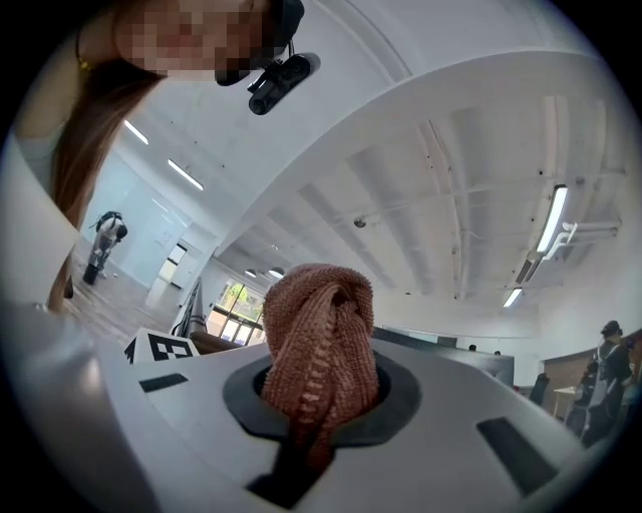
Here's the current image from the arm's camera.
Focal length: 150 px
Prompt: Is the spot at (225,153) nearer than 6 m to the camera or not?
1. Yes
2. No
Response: 1. Yes

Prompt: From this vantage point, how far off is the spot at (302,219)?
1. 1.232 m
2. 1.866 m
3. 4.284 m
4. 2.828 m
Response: 3. 4.284 m

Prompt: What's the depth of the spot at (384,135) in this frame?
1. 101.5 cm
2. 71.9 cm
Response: 2. 71.9 cm

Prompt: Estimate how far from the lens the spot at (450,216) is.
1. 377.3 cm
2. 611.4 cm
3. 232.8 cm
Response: 3. 232.8 cm

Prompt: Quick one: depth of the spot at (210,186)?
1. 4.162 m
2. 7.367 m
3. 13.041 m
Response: 1. 4.162 m

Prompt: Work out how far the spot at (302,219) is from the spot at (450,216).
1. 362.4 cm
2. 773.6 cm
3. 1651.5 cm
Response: 1. 362.4 cm

